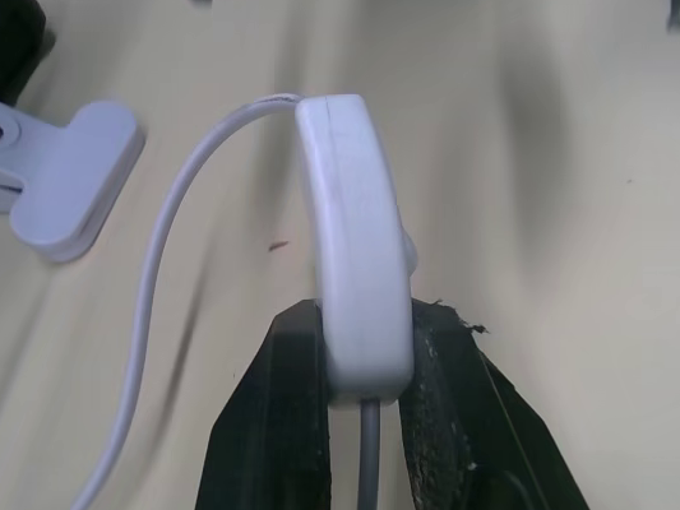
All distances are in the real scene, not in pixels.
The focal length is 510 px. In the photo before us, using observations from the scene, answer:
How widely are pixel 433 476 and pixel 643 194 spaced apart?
12.7 cm

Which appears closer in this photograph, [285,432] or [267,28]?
[285,432]

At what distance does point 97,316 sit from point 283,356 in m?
0.124

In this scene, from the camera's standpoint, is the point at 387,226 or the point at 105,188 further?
the point at 105,188

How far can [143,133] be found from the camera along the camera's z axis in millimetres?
219

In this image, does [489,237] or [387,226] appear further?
[489,237]

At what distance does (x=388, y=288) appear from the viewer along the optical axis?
3.03 inches

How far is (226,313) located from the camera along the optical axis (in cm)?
16.2

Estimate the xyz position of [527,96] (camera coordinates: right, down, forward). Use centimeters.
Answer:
(6.7, -5.7, 18.5)

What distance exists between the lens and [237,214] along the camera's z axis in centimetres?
18.3

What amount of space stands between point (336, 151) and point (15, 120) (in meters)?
0.165

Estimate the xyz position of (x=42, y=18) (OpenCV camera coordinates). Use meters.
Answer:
(-0.164, -0.131, 0.269)

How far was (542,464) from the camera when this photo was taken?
0.062 meters

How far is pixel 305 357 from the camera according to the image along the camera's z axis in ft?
0.242

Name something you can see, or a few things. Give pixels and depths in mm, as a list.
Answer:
- switch [355, 255]: 79 mm

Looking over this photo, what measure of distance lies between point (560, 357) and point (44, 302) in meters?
0.174

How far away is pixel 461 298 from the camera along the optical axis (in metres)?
0.149

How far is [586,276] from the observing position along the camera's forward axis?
0.146 m
